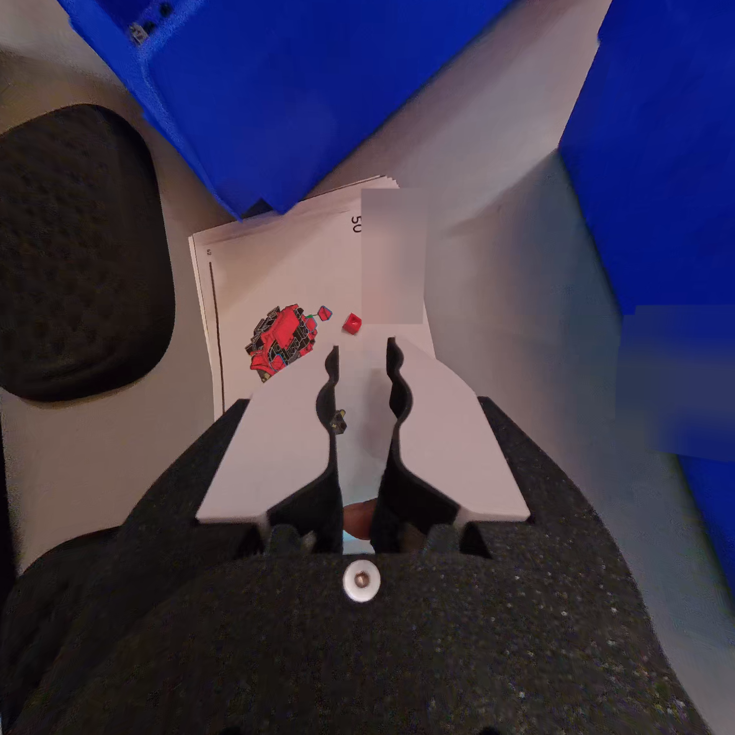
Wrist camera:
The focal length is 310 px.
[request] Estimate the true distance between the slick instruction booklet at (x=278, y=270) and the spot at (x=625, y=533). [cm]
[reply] 22.6 centimetres
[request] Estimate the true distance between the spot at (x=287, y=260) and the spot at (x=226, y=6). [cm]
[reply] 10.3 centimetres
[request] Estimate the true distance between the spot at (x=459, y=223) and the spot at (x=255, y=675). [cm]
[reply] 19.0 centimetres
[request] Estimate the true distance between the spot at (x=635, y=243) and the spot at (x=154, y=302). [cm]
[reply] 24.4 centimetres
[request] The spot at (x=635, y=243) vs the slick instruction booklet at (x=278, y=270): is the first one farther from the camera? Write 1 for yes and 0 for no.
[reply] 0
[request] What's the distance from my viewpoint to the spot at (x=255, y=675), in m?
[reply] 0.041 metres
